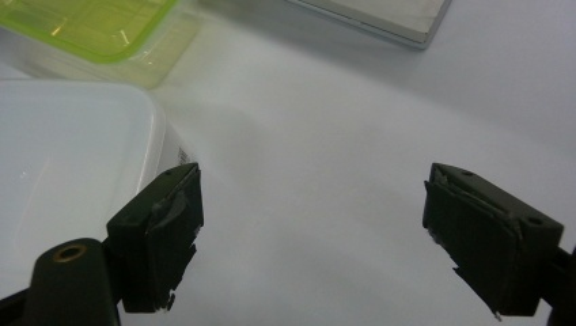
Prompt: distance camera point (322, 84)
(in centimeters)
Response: 22.6 centimeters

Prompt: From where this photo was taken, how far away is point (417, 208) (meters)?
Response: 0.186 meters

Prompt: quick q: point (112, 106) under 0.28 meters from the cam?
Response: yes

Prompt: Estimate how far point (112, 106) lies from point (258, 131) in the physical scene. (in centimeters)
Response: 9.4 centimeters

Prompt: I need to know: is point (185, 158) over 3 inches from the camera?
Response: yes

